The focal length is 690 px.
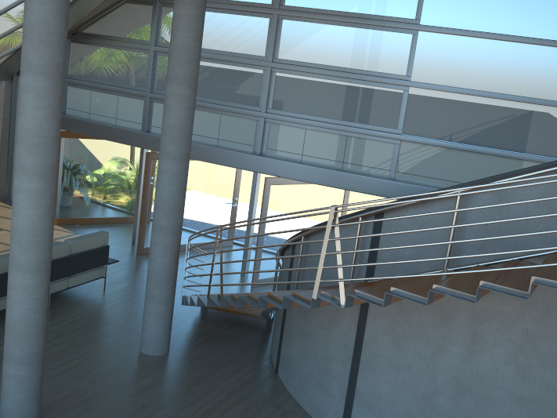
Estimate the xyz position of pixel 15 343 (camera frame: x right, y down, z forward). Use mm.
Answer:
(-2514, 1280, 6738)

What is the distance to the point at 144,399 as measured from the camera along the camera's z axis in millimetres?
7852

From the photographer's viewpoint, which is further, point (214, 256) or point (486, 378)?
point (214, 256)

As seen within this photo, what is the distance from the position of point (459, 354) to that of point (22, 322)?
4126 millimetres

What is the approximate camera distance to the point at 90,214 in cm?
1506

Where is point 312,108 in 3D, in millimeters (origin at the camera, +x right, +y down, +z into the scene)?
(595, -1726, 11931)

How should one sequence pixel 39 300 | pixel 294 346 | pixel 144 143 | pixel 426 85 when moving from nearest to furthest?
pixel 39 300, pixel 294 346, pixel 426 85, pixel 144 143

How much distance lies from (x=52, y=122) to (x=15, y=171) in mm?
579

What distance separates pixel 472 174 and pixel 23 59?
733 cm

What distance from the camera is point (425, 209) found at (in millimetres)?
6505

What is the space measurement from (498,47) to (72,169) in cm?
879

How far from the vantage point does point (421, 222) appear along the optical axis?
6547 mm

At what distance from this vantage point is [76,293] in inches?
428

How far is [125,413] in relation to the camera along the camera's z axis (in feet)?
24.6

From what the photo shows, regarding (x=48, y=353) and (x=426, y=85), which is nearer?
(x=48, y=353)

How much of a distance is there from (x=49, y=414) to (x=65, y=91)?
8930mm

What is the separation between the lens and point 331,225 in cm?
564

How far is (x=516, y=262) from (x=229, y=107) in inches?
305

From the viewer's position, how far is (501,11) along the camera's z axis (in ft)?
34.9

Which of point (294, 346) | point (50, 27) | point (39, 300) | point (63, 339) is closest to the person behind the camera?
point (50, 27)

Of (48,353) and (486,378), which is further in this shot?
(48,353)

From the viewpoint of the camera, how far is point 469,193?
4.85 meters

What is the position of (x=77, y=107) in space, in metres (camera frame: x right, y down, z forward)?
(-4.16, -2.11, 14.51)
